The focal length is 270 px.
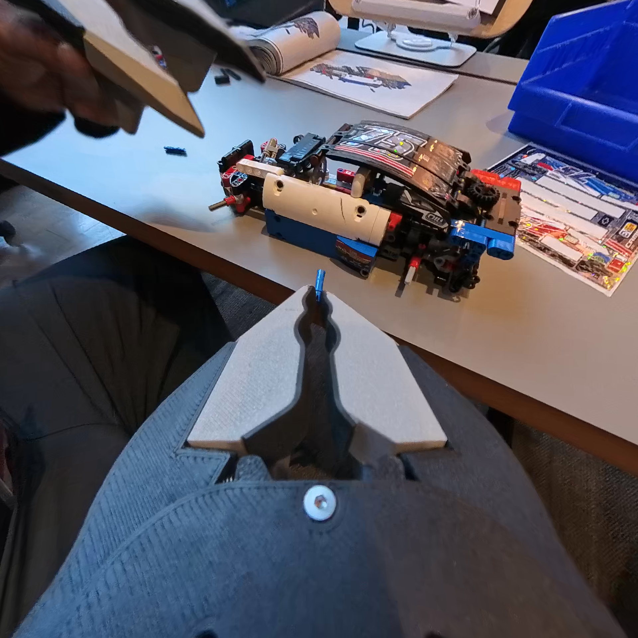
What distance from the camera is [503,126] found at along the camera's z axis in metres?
0.370

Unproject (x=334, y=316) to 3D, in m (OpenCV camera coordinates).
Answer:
(0.006, -0.001, 0.112)

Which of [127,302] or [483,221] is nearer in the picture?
[483,221]

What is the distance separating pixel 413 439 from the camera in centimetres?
6.5

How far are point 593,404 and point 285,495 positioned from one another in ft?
0.662

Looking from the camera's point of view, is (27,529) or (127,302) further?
(127,302)

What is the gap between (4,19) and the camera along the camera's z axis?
0.155m

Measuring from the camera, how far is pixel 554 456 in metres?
0.761

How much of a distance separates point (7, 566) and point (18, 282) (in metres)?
0.324

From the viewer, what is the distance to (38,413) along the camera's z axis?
9.96 inches

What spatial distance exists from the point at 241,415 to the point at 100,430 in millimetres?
277

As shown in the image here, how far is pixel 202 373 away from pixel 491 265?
23.5 centimetres

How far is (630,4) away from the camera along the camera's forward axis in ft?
1.263

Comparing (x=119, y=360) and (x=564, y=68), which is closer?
(x=119, y=360)

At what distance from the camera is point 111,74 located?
15.0 cm

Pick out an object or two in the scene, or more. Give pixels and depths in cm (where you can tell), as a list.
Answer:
- open instruction booklet (362, 79): 44.4 cm
- small blue pin (319, 281)

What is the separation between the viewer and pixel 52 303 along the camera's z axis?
322 mm

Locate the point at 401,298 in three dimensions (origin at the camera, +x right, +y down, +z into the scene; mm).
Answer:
(61, -15, 200)
